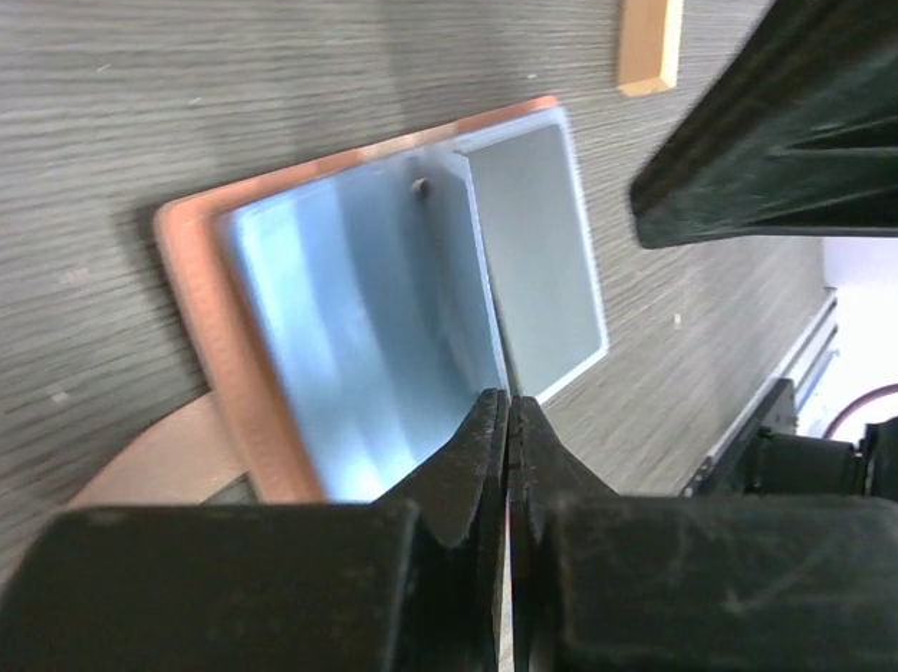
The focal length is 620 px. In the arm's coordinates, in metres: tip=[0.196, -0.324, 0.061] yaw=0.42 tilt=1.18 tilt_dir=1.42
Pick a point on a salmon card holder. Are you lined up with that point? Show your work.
Salmon card holder: pixel (196, 283)
Spot straight below the gripper: (408, 398)
Gap right in the image: about -0.054 m
Gap up in the image: about 0.028 m
Image right, in the arm's axes = (cos(yaw), sin(yaw)) = (cos(0.42), sin(0.42)) = (0.913, 0.408)
Image up, in the arm's axes = (-sin(yaw), cos(yaw)) = (-0.408, 0.913)
Move = gap right * image right + gap up * image up = -0.054 * (0.913, 0.408) + 0.028 * (-0.408, 0.913) = (-0.061, 0.004) m
Goal = tip + move = (0.196, -0.324) + (-0.061, 0.004) = (0.135, -0.320) m
Length of the move = sqrt((-0.061)^2 + 0.004^2) = 0.061 m
Lined up (within 0.02 m)? 0.061 >= 0.02, so no
